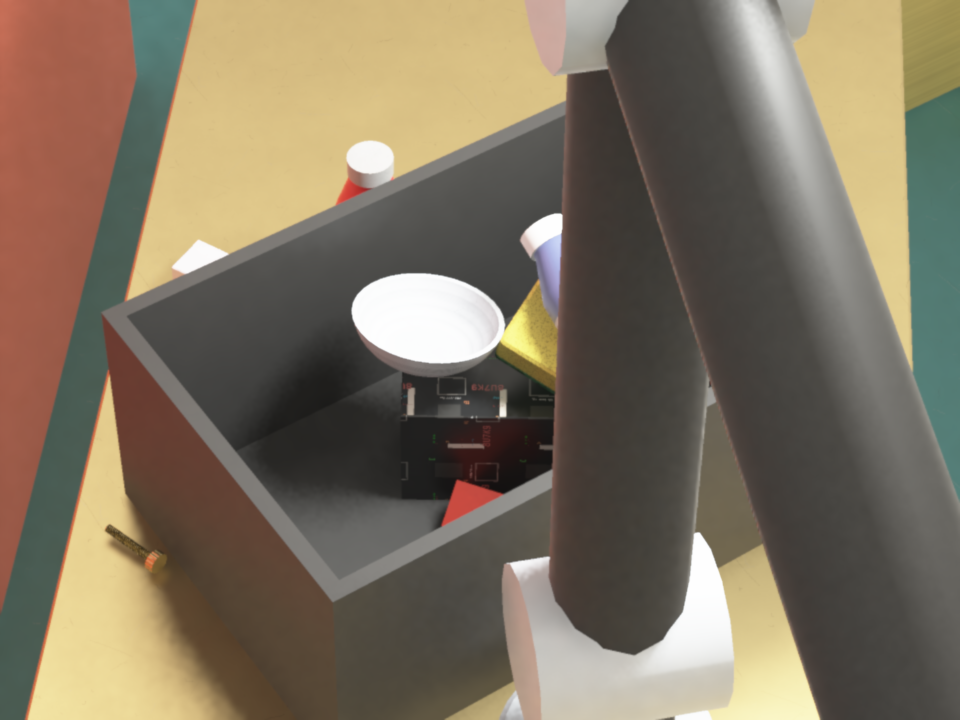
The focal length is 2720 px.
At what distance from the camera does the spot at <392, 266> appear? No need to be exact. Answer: It's roughly 1.7 meters from the lens.
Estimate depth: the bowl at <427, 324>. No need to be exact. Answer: Somewhere near 1.7 meters.
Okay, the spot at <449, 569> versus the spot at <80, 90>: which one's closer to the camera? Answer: The spot at <449, 569> is closest.
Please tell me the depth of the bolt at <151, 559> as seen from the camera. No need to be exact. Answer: The depth is 1.7 meters.
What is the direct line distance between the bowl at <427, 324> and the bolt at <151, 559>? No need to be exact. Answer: 0.2 meters or so.
